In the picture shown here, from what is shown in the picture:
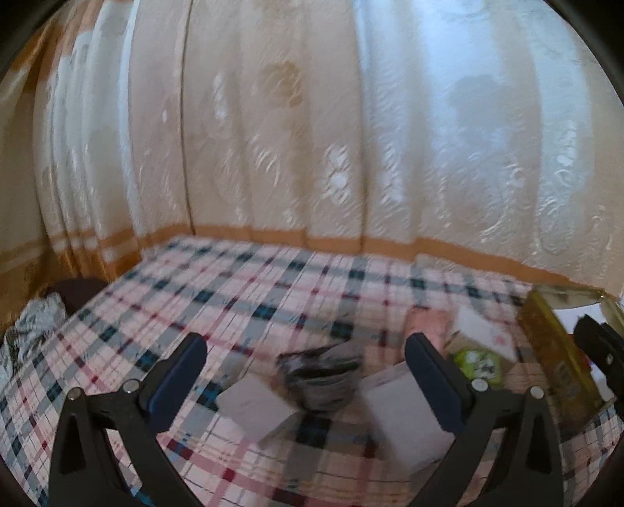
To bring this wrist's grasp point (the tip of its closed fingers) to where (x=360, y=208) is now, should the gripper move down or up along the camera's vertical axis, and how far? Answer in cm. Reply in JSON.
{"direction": "up", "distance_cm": 11.6}

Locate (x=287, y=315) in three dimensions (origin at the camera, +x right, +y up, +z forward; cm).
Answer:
(-1.8, -5.0, 24.5)

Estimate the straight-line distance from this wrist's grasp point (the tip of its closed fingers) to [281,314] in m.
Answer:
0.119

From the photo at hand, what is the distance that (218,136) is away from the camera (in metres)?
0.311

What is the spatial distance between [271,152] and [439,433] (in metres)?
0.366

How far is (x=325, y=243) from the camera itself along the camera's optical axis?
14.22 inches

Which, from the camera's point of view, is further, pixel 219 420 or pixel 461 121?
pixel 461 121

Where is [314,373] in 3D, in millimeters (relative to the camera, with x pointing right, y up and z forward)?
(6, -71, 148)

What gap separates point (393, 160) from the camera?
26.2 centimetres

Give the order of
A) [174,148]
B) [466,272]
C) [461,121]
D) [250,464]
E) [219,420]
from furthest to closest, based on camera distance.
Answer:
[174,148] > [466,272] > [461,121] > [219,420] > [250,464]

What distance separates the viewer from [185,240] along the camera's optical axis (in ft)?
1.381

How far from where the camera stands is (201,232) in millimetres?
426

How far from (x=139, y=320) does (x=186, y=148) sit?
0.933ft

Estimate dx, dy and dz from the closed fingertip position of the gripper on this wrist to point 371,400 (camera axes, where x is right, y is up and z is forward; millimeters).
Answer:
(44, -53, 5)

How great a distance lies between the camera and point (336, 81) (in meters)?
0.227

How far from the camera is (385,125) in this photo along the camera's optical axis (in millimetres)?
236

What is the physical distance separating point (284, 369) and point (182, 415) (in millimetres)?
92

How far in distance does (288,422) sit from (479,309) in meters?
0.260

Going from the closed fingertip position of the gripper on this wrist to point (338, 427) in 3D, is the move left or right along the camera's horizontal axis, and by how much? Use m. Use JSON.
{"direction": "right", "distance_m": 0.024}

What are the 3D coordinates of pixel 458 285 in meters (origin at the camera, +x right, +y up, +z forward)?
(0.213, -0.025, 0.283)

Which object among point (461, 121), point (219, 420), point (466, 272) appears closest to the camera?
point (219, 420)

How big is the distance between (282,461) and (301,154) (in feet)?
1.106

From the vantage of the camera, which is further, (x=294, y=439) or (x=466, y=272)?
(x=466, y=272)

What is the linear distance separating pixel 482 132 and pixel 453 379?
1.066 ft

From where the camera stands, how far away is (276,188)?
0.342 metres

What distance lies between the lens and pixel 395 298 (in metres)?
0.264

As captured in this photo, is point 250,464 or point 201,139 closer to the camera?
point 250,464
